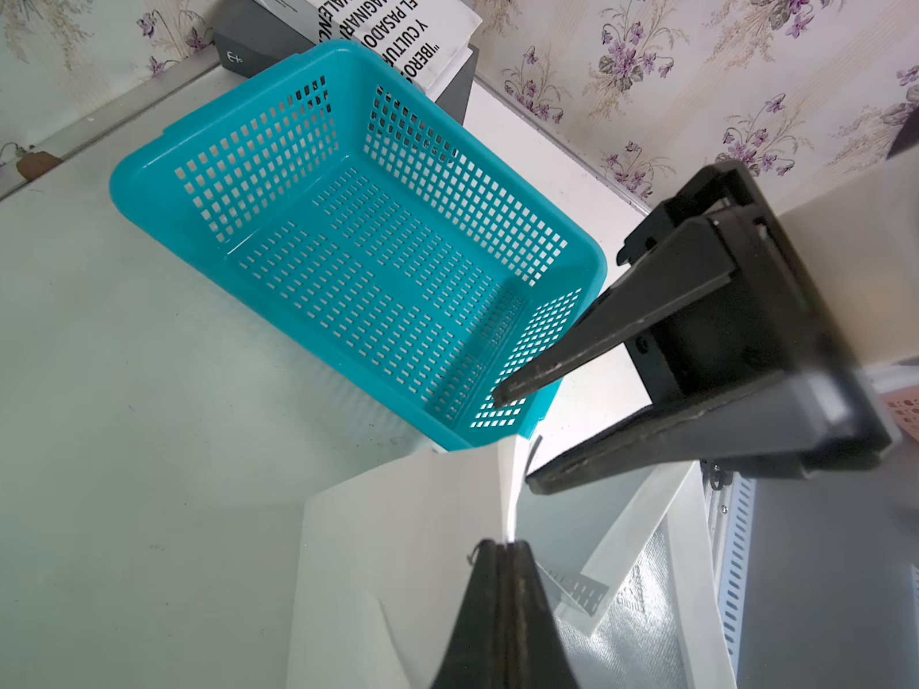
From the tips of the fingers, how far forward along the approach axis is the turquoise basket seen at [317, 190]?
The turquoise basket seen at [317, 190] is 393 mm ahead.
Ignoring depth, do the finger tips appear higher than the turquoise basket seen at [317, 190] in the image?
No.
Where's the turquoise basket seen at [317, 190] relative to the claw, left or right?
Going by the photo, left.
